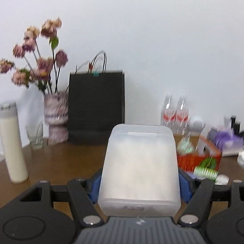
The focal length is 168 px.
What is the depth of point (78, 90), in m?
0.661
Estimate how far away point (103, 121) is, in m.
0.683
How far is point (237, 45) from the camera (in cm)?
70.0
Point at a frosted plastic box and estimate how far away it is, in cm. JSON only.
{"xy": [140, 170], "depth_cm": 12.5}
